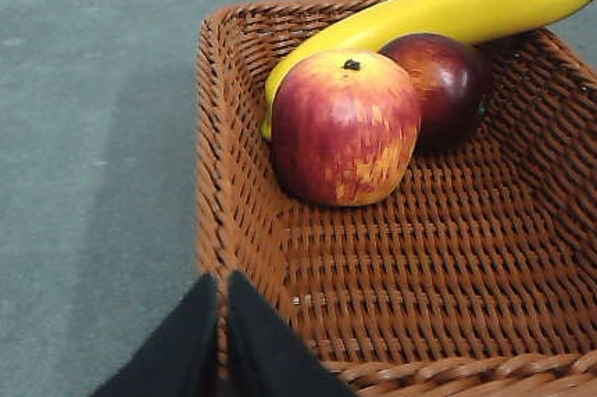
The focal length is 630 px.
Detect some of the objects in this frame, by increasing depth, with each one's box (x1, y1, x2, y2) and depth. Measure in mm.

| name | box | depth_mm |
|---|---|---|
| red apple | [271, 50, 421, 207] | 276 |
| red apple | [379, 33, 491, 151] | 319 |

